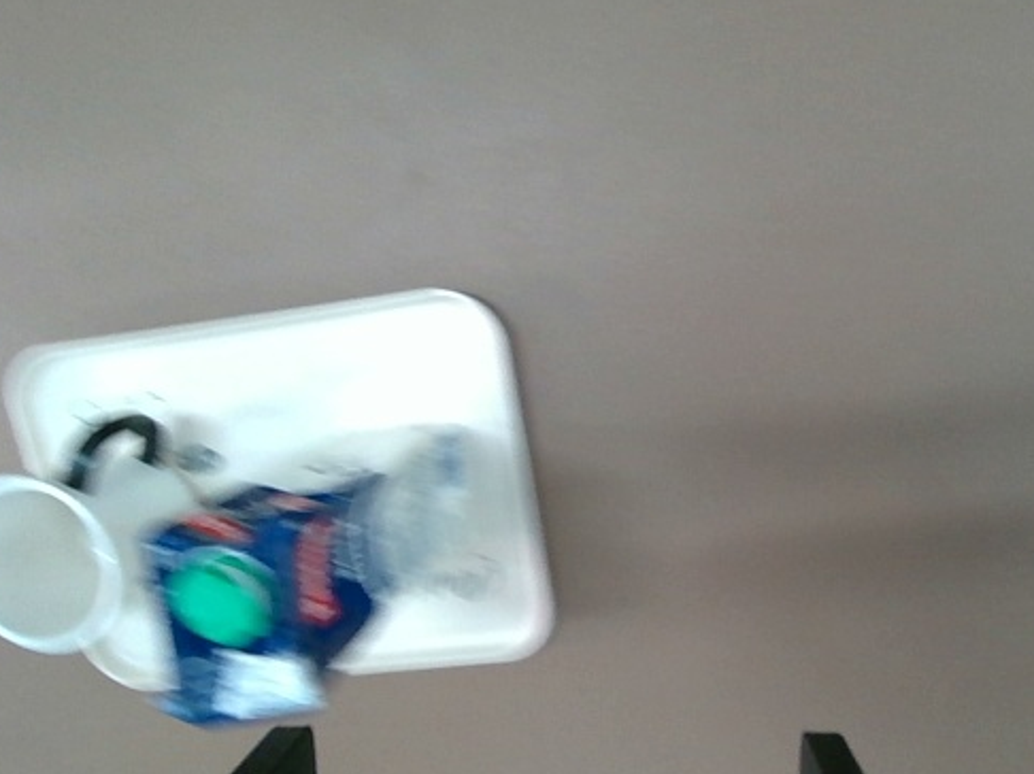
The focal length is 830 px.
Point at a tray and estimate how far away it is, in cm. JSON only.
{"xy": [247, 392], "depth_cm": 48.6}
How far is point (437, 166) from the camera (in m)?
0.450
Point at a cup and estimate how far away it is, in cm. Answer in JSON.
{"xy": [41, 556], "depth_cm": 46.2}
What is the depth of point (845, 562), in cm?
47.4
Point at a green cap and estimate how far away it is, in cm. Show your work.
Location: (220, 594)
Edge pixels: (174, 613), (266, 590)
Size in pixels = sqrt((266 - 174)**2 + (613 - 590)**2) = 95 px
Real size ~ 3.5 cm
Depth = focal length * real size / size in pixels = 830 * 3.5 / 95 = 30.6 cm
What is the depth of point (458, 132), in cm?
44.4
